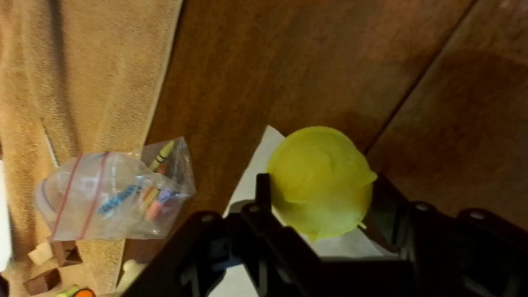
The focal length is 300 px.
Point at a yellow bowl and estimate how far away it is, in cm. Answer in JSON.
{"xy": [319, 182], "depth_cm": 14.0}
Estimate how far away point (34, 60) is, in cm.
29.5
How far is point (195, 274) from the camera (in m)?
0.094
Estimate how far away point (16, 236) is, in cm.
41.8
